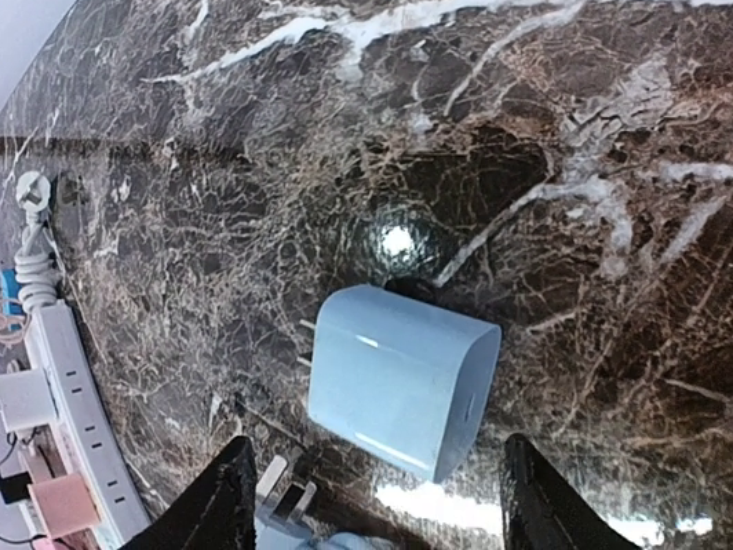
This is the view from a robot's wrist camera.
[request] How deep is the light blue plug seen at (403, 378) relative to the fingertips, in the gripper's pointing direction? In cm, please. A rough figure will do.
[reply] 2 cm forward.
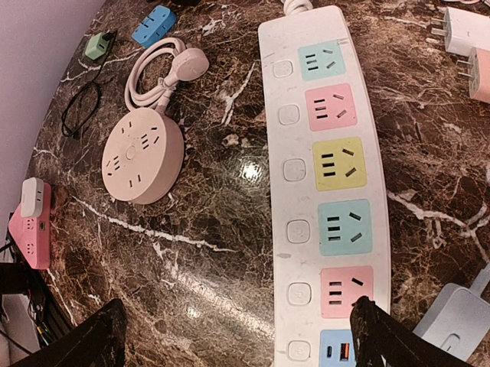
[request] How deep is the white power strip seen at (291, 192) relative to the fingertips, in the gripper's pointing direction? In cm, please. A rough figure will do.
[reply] 9 cm forward.
